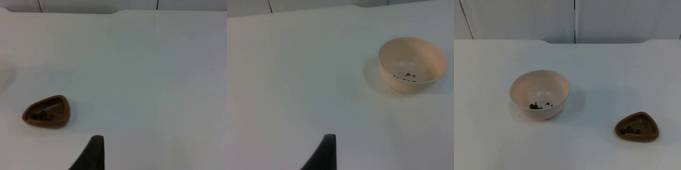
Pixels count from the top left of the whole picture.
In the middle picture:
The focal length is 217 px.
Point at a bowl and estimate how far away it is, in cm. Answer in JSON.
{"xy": [412, 65], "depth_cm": 55.1}
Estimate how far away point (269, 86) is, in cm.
51.5
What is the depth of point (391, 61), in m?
0.542
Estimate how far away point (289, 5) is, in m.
0.713
